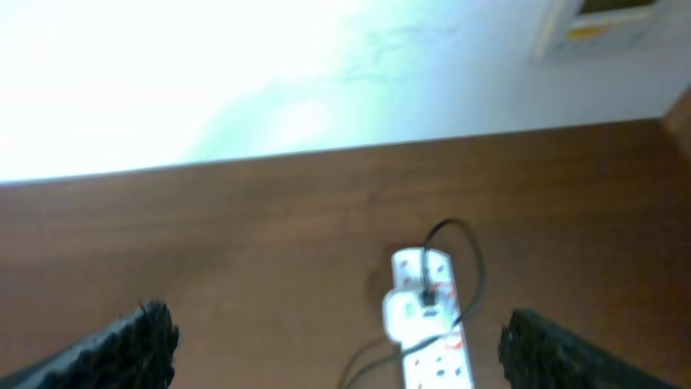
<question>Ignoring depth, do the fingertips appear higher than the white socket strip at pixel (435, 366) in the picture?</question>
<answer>Yes.</answer>
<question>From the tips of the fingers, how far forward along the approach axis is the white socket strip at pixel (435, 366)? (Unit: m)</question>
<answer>0.179 m from the fingertips.</answer>
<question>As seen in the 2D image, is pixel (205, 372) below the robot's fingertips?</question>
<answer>Yes.</answer>
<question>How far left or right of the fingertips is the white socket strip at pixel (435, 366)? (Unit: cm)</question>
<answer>Roughly 9.4 cm right.</answer>
